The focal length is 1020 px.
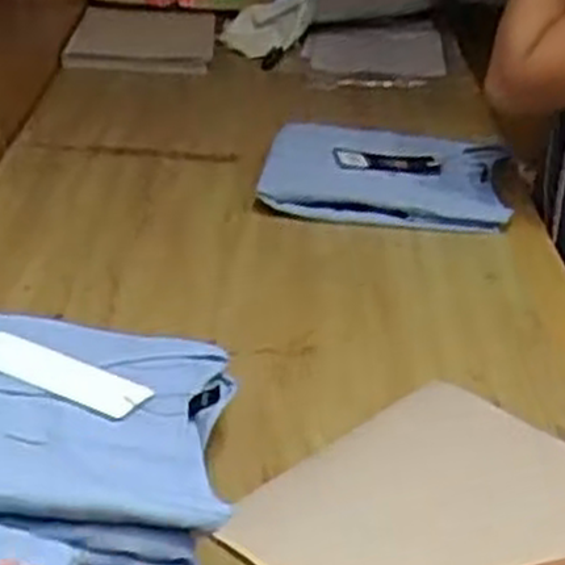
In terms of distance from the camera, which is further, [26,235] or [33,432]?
[26,235]

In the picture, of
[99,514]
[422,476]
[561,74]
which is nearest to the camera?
[99,514]

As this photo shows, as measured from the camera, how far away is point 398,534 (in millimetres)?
684

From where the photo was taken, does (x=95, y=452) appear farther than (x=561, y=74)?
No

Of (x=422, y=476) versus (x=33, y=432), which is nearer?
(x=33, y=432)

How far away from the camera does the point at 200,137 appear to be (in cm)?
130.1

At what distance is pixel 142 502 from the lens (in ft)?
1.85

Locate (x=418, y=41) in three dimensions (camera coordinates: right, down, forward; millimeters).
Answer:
(248, -439, 1853)

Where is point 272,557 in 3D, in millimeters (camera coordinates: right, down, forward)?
(-6, 176, 652)

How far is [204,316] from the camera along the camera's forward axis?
100.1 cm

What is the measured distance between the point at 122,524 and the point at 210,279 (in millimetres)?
513

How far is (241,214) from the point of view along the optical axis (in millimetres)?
1168

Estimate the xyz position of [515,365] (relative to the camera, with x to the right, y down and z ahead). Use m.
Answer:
(0.203, 0.073, 0.872)

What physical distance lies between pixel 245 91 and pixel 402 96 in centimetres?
26.5

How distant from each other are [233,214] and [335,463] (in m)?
0.48

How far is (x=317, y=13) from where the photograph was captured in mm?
1783

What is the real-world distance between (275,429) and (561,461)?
217 millimetres

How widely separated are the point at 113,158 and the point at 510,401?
635 mm

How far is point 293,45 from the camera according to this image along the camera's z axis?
1.76 metres

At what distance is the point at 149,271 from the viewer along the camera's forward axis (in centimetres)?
105.2

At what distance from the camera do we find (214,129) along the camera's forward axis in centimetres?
132.1

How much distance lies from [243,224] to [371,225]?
147 millimetres

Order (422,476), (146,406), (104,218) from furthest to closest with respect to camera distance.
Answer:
(104,218)
(422,476)
(146,406)
